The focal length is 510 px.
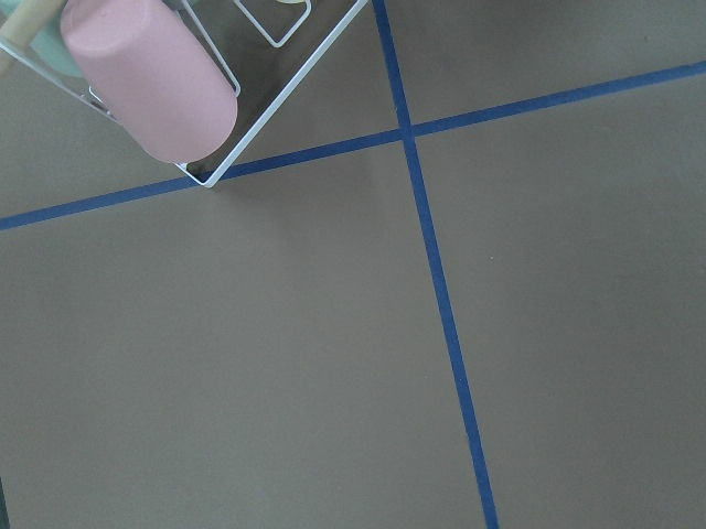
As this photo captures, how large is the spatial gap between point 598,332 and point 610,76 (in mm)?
218

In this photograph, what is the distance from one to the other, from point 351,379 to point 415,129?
22.3cm

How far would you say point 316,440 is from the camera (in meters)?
0.441

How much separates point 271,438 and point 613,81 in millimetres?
423

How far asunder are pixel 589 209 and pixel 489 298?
0.113 metres

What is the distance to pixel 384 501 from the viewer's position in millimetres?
436

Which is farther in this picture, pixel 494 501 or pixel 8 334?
pixel 8 334

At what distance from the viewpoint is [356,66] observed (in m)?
0.449

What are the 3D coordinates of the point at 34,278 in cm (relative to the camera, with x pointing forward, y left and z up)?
(46.0, 28.6, -1.0)

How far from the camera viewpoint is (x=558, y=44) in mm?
439

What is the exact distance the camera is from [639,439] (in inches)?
16.71

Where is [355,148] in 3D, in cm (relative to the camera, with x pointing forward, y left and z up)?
(44.8, -0.2, 10.4)

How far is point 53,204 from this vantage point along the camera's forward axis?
0.461 meters

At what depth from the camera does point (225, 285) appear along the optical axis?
0.451 metres

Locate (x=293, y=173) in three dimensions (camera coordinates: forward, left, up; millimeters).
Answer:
(450, 52, 83)

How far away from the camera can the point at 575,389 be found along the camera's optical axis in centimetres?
42.9

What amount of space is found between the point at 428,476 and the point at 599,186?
11.22 inches

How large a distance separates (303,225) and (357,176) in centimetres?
6.3

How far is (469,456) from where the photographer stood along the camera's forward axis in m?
0.433
